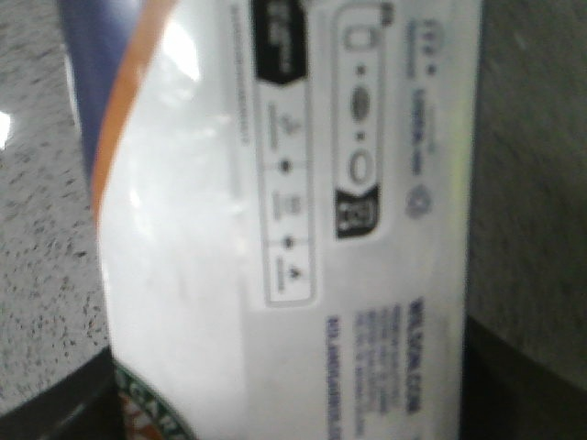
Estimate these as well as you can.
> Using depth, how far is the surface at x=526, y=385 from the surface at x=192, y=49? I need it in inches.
2.7
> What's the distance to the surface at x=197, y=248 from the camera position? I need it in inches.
2.6
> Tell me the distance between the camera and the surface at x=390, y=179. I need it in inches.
2.7
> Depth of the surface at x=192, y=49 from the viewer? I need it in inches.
2.4
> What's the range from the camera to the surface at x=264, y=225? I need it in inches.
2.6
